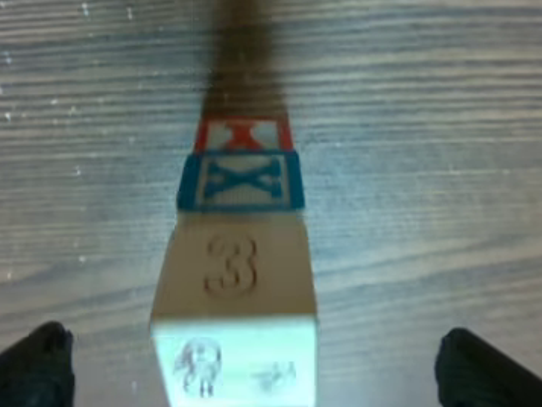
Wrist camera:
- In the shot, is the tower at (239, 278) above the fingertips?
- yes
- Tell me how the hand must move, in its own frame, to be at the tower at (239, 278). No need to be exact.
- 0.01 m left / 0.01 m up / 0.01 m forward
